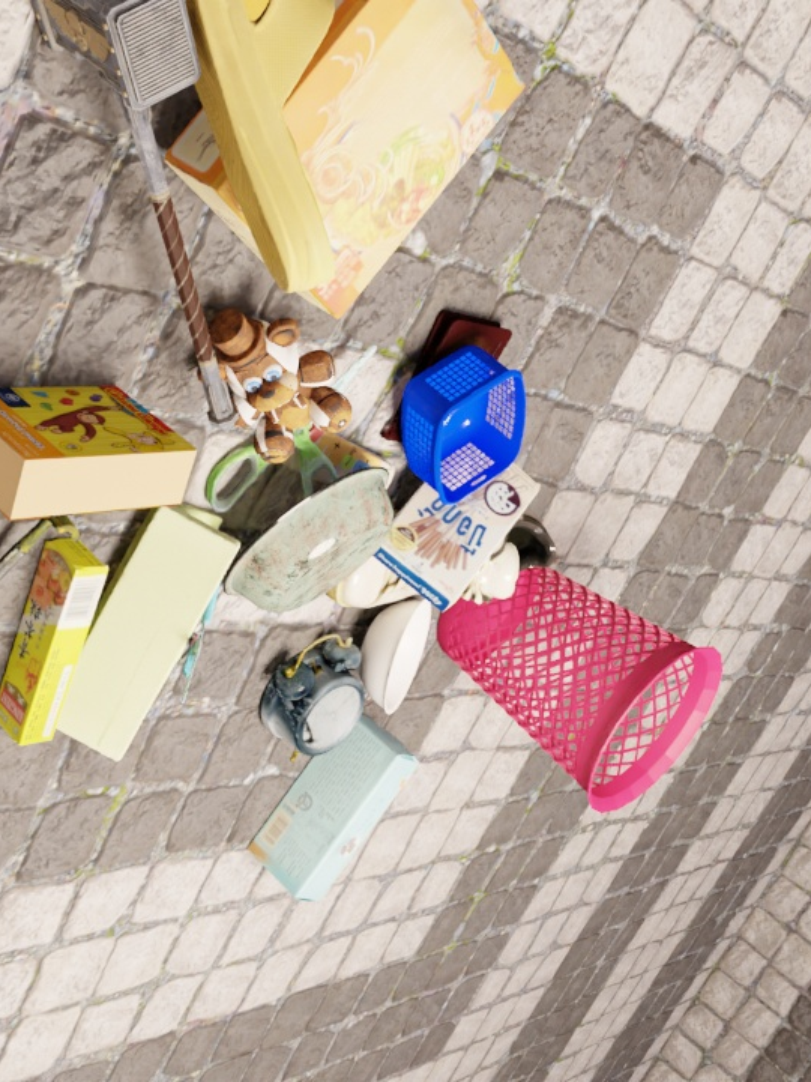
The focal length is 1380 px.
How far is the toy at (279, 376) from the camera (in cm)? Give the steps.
Opposite edges: (221, 308), (286, 461)
True size ≈ 11.4 cm
Size in pixels = √((286 - 221)² + (461 - 308)²) = 166 px
Depth = focal length · true size / size in pixels = 1380 · 11.4 / 166 = 94.8 cm
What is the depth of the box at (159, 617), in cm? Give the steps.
Opposite edges: (205, 509), (79, 742)
True size ≈ 19.3 cm
Size in pixels = √((205 - 79)² + (742 - 509)²) = 265 px
Depth = focal length · true size / size in pixels = 1380 · 19.3 / 265 = 100.5 cm
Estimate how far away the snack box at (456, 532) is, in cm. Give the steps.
Opposite edges: (518, 464), (413, 591)
True size ≈ 13.9 cm
Size in pixels = √((518 - 413)² + (591 - 464)²) = 165 px
Depth = focal length · true size / size in pixels = 1380 · 13.9 / 165 = 116.3 cm
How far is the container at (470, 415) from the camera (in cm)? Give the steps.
Opposite edges: (460, 347), (460, 501)
True size ≈ 12.4 cm
Size in pixels = 501 - 347 = 154 px
Depth = focal length · true size / size in pixels = 1380 · 12.4 / 154 = 111.1 cm
